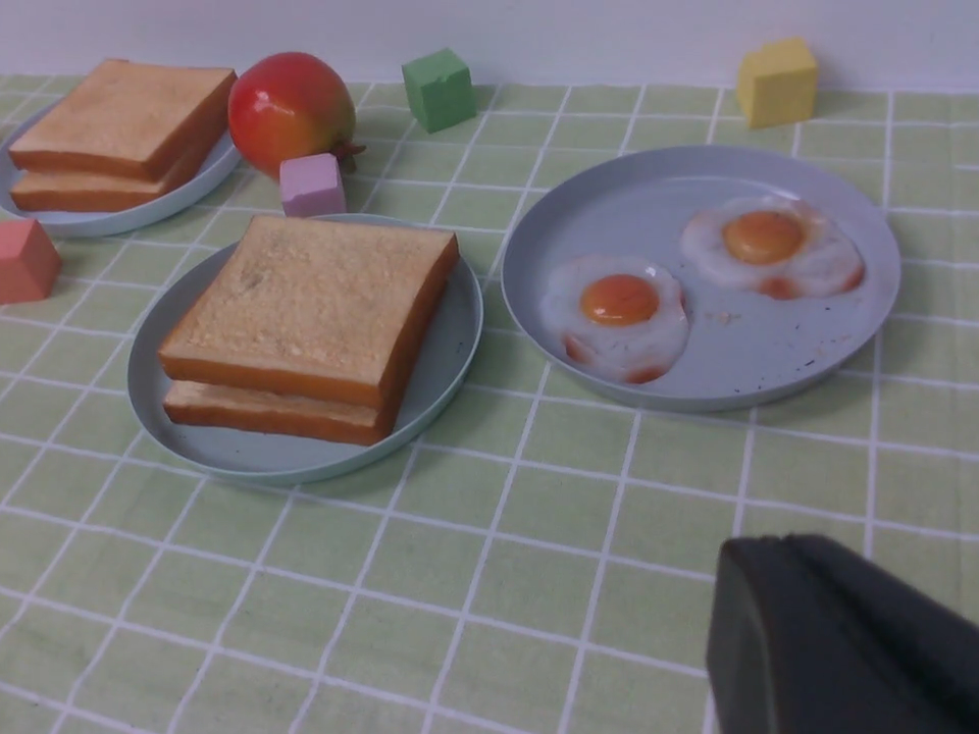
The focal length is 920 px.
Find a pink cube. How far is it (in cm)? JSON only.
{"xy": [312, 192], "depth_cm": 53.1}
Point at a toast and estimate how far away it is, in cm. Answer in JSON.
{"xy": [303, 327], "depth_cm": 43.6}
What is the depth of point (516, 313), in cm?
45.6
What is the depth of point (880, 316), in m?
0.415
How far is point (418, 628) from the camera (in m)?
0.370
